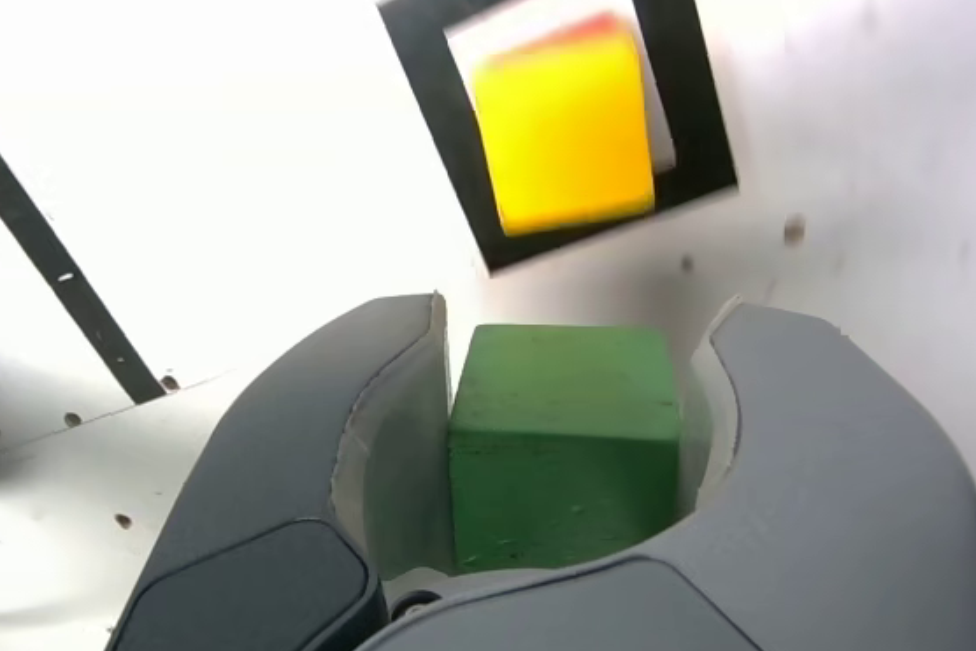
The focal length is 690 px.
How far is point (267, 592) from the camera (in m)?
0.068
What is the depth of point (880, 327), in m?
0.263
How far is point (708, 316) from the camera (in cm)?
27.2
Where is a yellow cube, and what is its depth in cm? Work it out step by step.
Pixel: (566, 132)
Edges: (481, 141), (644, 108)
Size in pixels = sqrt((644 - 481)^2 + (141 - 108)^2) = 166 px
Actual size ≈ 4.0 cm
Distance = focal length * actual size / size in pixels = 690 * 4.0 / 166 = 16.6 cm
